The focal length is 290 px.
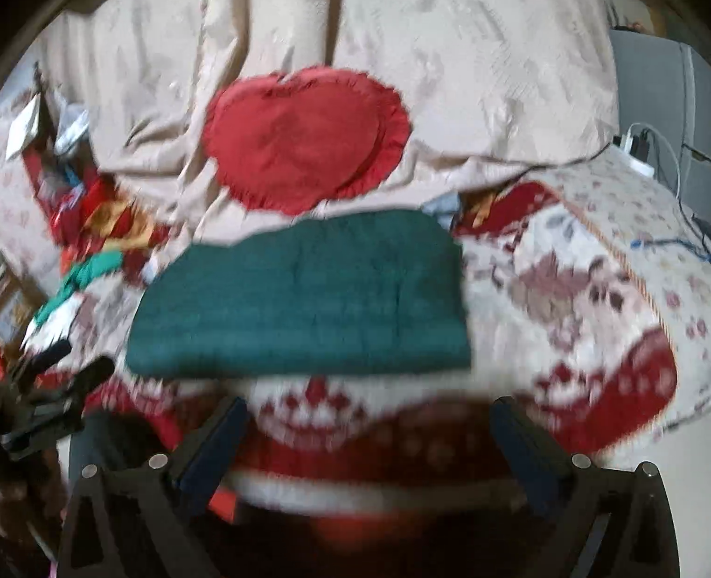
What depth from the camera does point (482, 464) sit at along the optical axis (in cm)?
21.2

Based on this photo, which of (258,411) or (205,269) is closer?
(258,411)

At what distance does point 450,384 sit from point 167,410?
36.8 cm

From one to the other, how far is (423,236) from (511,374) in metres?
0.186

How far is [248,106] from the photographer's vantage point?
0.478 m

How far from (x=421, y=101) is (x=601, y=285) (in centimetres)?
52.1

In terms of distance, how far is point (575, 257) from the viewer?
30.8cm

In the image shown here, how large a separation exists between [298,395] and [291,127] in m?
0.490

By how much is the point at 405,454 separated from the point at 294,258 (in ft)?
0.771

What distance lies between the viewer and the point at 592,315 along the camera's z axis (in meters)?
0.252

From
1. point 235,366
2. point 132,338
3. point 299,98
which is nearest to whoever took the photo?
point 235,366

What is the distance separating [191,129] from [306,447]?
75.2cm

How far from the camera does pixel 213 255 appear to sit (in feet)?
1.272

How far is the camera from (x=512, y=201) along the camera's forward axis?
492 millimetres

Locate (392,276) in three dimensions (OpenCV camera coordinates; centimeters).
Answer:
(3.7, -1.3, 28.4)

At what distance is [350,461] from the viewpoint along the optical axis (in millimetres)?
239

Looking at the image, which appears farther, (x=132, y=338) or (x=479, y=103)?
(x=479, y=103)

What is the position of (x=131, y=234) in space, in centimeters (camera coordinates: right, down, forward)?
(-73.6, -20.1, 72.6)

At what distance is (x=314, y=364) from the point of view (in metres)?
0.251

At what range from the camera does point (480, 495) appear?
0.197 metres

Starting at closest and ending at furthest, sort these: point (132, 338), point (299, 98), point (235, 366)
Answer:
1. point (235, 366)
2. point (132, 338)
3. point (299, 98)

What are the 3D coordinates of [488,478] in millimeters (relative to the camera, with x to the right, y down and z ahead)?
(126, 176, 207)

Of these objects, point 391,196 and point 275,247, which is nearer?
point 275,247
